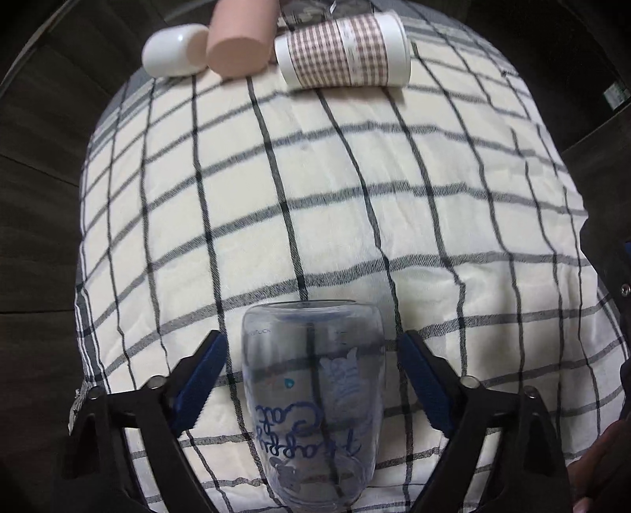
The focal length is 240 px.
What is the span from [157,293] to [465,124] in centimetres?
29.3

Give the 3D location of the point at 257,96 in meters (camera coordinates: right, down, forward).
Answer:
(-0.049, -0.152, 0.171)

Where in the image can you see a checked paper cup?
[343,49]

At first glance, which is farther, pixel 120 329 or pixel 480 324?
pixel 120 329

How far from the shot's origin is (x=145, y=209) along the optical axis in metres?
0.17

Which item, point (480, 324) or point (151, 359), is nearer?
point (480, 324)

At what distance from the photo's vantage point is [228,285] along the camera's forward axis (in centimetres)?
16.0

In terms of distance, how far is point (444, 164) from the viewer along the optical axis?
15.0 centimetres

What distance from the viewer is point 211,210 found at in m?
0.17

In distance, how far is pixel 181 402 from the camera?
0.06 meters

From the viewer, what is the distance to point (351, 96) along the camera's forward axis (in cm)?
16.2

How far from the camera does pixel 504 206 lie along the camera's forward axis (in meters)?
0.14

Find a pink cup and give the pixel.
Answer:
(241,42)

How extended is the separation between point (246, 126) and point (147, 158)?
108 mm

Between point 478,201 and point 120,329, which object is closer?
point 478,201

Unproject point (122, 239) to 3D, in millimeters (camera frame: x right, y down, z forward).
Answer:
(-178, -27, 174)

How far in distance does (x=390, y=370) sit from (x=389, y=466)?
8.9 cm

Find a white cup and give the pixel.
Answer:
(174, 49)

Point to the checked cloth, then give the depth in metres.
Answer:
(316, 205), 0.158 metres

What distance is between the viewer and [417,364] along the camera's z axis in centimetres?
8.5

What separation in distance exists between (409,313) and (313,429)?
0.311ft

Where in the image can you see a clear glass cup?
(314, 399)
